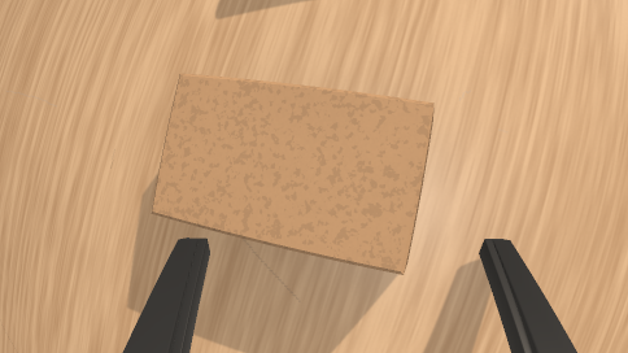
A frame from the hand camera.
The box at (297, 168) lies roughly 1 inch from the fingertips.
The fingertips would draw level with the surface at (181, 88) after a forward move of 1 inch.
